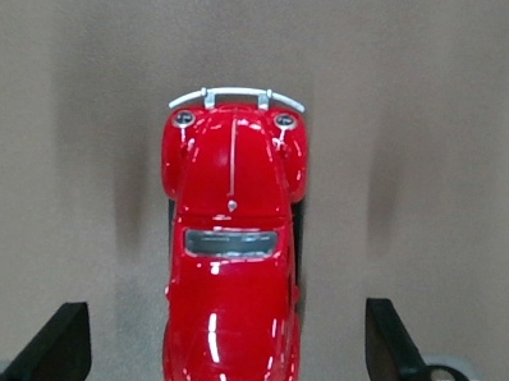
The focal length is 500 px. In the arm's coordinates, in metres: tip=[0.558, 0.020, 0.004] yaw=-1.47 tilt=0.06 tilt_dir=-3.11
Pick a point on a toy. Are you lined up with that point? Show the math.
Toy: at (233, 157)
Where the gripper would land: (229, 313)
Gap right in the picture ~ 0.004 m
Gap up in the picture ~ 0.055 m
Picture right, in the arm's axes = (cos(yaw), sin(yaw)) = (cos(-1.47), sin(-1.47)) = (0.101, -0.995)
Picture up, in the arm's axes = (-sin(yaw), cos(yaw)) = (0.995, 0.101)
Move = gap right * picture right + gap up * picture up = 0.004 * (0.101, -0.995) + 0.055 * (0.995, 0.101) = (0.055, 0.002) m
Goal = tip + move = (0.558, 0.020) + (0.055, 0.002) = (0.613, 0.022) m
Length of the move = sqrt(0.055**2 + 0.002**2) = 0.055 m
Lined up (within 0.02 m)? 0.055 >= 0.02, so no
